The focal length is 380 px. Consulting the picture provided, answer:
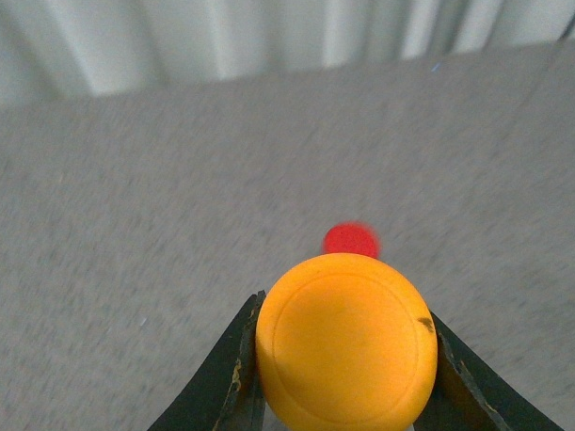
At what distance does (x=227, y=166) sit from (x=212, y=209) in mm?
59

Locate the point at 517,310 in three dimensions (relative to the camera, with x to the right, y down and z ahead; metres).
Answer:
(0.184, 0.076, 0.294)

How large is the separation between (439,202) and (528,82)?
0.840 feet

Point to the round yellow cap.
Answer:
(346, 344)

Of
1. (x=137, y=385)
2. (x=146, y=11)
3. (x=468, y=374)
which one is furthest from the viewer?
(x=146, y=11)

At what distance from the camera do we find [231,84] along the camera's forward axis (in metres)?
0.493

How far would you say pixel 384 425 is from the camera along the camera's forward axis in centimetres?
7.0

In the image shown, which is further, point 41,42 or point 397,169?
point 41,42

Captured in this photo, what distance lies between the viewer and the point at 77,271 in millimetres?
325

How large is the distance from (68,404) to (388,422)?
0.896ft

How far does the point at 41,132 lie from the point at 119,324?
0.928 feet

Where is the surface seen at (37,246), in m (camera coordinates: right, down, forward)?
(-0.229, 0.028, 0.343)

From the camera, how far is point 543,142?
409mm

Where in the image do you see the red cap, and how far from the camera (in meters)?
(349, 240), 0.248 meters

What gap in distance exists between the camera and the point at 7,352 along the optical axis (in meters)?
0.284

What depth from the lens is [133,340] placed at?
0.941ft

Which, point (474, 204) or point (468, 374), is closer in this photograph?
point (468, 374)

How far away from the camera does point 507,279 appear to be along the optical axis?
12.22 inches

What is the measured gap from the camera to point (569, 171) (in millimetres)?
381
